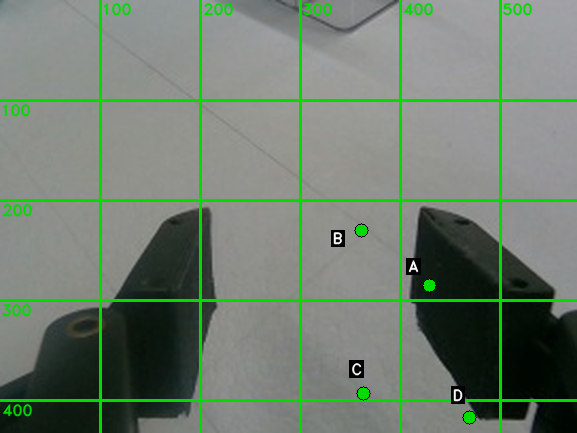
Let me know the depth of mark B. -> Maybe 7.5 inches.
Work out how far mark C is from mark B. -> I'd say 2.6 inches.
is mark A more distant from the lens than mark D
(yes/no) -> no
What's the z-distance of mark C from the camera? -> Roughly 6.0 inches.
